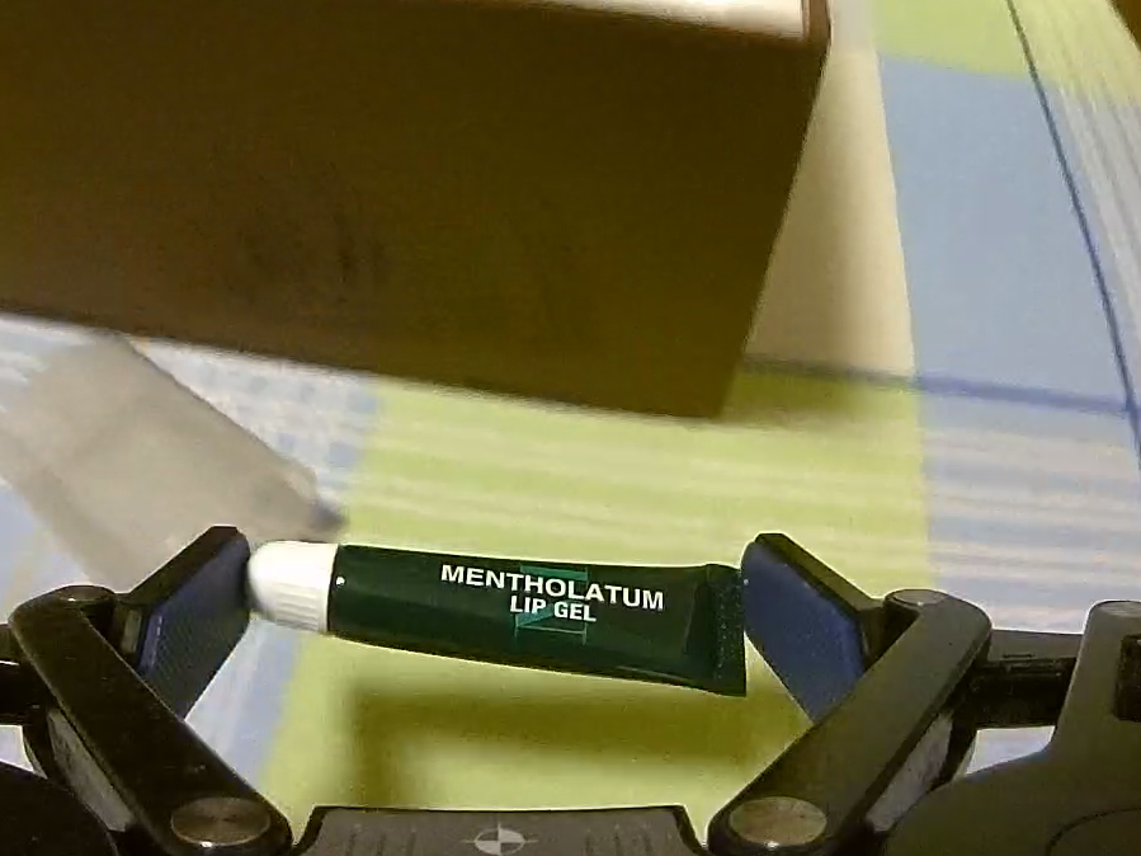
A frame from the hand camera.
What would the dark green lip gel tube measure tip to tip? [cm] -> 6.8 centimetres
Between the box located at (433, 62) and the dark green lip gel tube, which is nearer the lens? -> The dark green lip gel tube
Set the gripper width for the dark green lip gel tube: how wide is it? [cm] -> 1.4 centimetres
